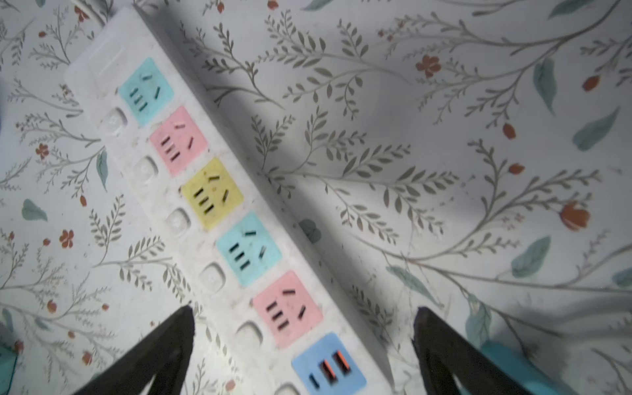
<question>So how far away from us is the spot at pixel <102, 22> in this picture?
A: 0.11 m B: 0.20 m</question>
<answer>B</answer>
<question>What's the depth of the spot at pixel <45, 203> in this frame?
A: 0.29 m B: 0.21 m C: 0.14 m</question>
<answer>B</answer>
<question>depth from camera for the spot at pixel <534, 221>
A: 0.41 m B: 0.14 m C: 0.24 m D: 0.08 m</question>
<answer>B</answer>
